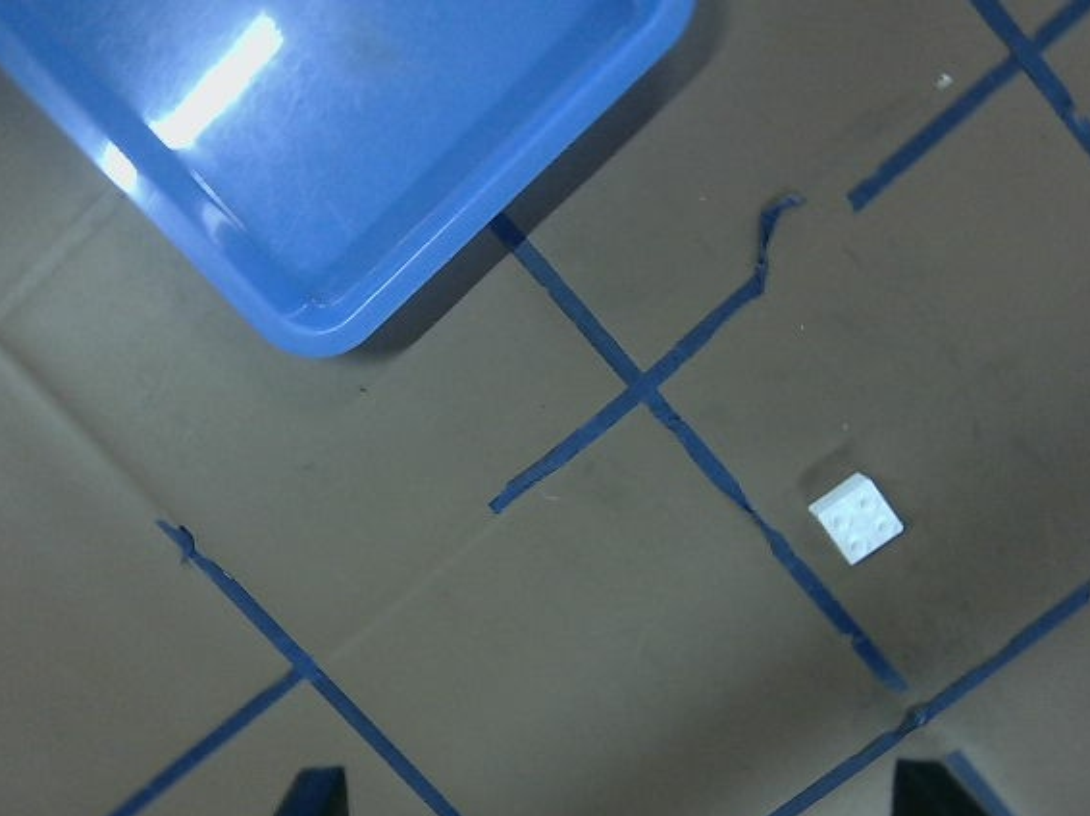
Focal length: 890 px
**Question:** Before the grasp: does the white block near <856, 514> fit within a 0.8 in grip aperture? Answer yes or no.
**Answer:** No

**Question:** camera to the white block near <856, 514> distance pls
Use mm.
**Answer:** Close to 447 mm.

